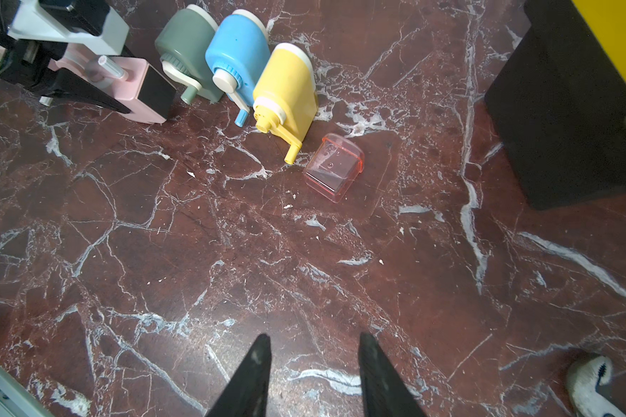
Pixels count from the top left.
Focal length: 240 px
How far is the tray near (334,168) in front of your fingers, counting only the gripper's forward direction (millimetres)?
Answer:
197
Please say if the tray is on the left or right of the tool.
Answer:
right
Up or down, and how much, to bring the fingers in line with the tray in the wrist camera picture (millimetres)?
Answer:
up by 7
